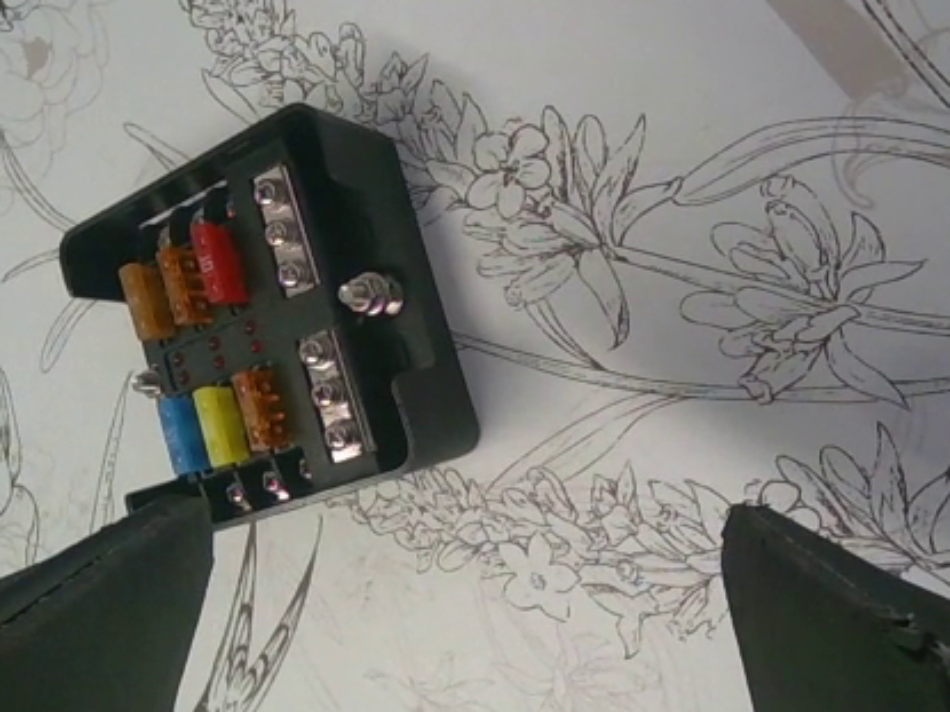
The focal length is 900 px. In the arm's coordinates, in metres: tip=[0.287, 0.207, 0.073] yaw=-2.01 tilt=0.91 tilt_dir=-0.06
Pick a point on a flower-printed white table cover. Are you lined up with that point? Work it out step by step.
Flower-printed white table cover: at (800, 156)
Going straight down, the gripper lands at: (579, 476)
Gap right in the picture ~ 0.048 m
Gap up in the picture ~ 0.068 m
Picture right, in the arm's axes = (cos(yaw), sin(yaw)) = (cos(-2.01), sin(-2.01)) = (-0.425, -0.905)
Picture up, in the arm's axes = (-sin(yaw), cos(yaw)) = (0.905, -0.425)
Move = gap right * picture right + gap up * picture up = 0.048 * (-0.425, -0.905) + 0.068 * (0.905, -0.425) = (0.041, -0.072) m
New position = tip + move = (0.287, 0.207) + (0.041, -0.072) = (0.328, 0.135) m
Length of the move = sqrt(0.041**2 + (-0.072)**2) = 0.083 m
Lined up (within 0.02 m)? 0.083 >= 0.02, so no
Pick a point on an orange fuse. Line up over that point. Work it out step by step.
Orange fuse: at (143, 287)
Going straight down, the gripper lands at: (579, 476)
Gap right in the picture ~ -0.103 m
Gap up in the picture ~ 0.045 m
Picture right, in the arm's axes = (cos(yaw), sin(yaw)) = (cos(-2.01), sin(-2.01)) = (-0.425, -0.905)
Picture up, in the arm's axes = (-sin(yaw), cos(yaw)) = (0.905, -0.425)
Move = gap right * picture right + gap up * picture up = -0.103 * (-0.425, -0.905) + 0.045 * (0.905, -0.425) = (0.084, 0.074) m
New position = tip + move = (0.287, 0.207) + (0.084, 0.074) = (0.371, 0.281) m
Length of the move = sqrt(0.084**2 + 0.074**2) = 0.112 m
Already lined up (within 0.02 m)? 0.112 >= 0.02, so no
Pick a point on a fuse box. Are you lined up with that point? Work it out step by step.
Fuse box: at (266, 269)
Going straight down, the gripper lands at: (579, 476)
Gap right in the picture ~ -0.070 m
Gap up in the picture ~ 0.048 m
Picture right, in the arm's axes = (cos(yaw), sin(yaw)) = (cos(-2.01), sin(-2.01)) = (-0.425, -0.905)
Picture up, in the arm's axes = (-sin(yaw), cos(yaw)) = (0.905, -0.425)
Move = gap right * picture right + gap up * picture up = -0.070 * (-0.425, -0.905) + 0.048 * (0.905, -0.425) = (0.073, 0.043) m
New position = tip + move = (0.287, 0.207) + (0.073, 0.043) = (0.360, 0.250) m
Length of the move = sqrt(0.073**2 + 0.043**2) = 0.085 m
Lined up (within 0.02 m)? 0.085 >= 0.02, so no
